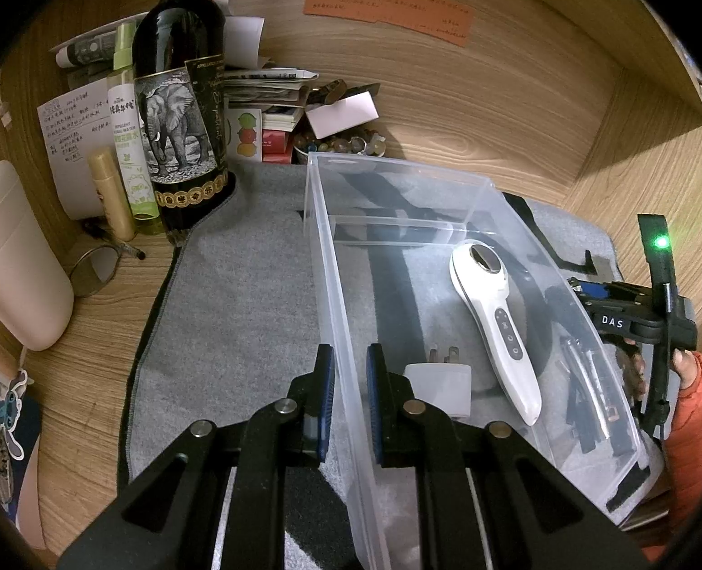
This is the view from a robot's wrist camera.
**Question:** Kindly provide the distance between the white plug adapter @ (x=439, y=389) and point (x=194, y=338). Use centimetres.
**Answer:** 15.4 centimetres.

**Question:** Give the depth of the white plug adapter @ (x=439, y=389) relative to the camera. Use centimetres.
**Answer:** 13.0 centimetres.

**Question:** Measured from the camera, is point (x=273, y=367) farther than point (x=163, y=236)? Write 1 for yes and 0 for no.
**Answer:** 0

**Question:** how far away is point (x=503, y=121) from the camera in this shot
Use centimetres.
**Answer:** 32.4 centimetres.

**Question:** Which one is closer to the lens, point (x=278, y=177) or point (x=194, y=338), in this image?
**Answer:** Point (x=194, y=338).

